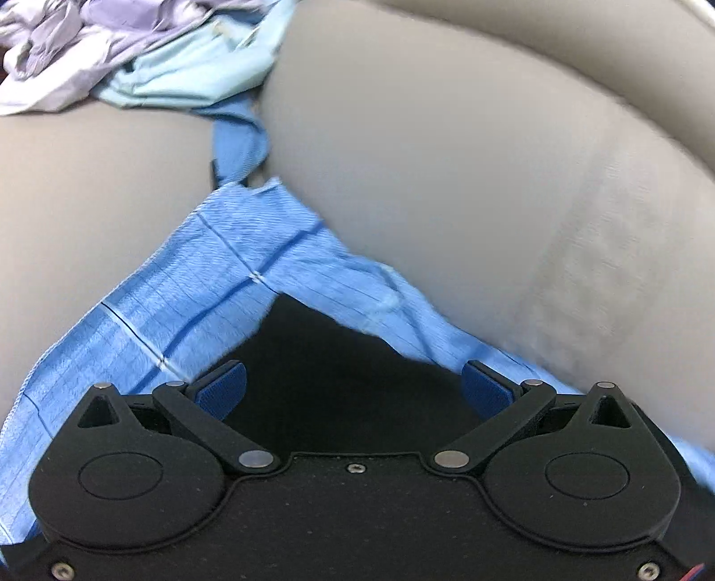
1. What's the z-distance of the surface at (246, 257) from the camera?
Roughly 26.1 cm.
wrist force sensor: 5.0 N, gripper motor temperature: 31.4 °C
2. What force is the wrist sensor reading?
5.0 N
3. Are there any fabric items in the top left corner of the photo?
Yes, there are some bunched-up fabric items there.
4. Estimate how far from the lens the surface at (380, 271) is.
Roughly 26.8 cm.
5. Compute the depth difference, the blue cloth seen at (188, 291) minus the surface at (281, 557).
Roughly 20.4 cm.
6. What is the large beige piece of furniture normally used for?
Sitting or lounging on.
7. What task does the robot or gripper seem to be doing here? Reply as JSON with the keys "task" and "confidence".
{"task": "picking up or tidying clothes on a sofa", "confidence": "medium"}
